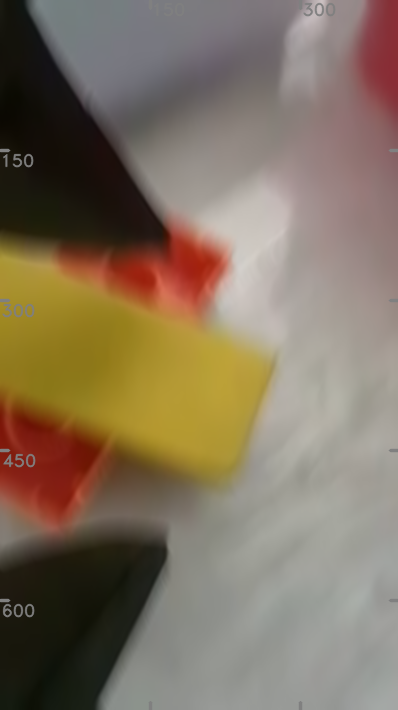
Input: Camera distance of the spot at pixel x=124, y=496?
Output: roughly 15.6cm
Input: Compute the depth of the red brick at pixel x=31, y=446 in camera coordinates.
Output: roughly 13.5cm
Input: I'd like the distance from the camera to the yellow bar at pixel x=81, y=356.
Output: roughly 12.0cm
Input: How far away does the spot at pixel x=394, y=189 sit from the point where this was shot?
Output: roughly 17.9cm
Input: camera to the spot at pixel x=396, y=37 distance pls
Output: roughly 16.4cm
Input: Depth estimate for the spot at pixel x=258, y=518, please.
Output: roughly 15.8cm
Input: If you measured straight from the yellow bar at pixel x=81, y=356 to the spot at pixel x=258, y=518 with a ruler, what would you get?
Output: roughly 6.2cm
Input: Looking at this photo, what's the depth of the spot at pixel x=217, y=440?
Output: roughly 12.1cm
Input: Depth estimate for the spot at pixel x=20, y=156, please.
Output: roughly 6.5cm
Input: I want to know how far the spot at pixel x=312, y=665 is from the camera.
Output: roughly 15.4cm
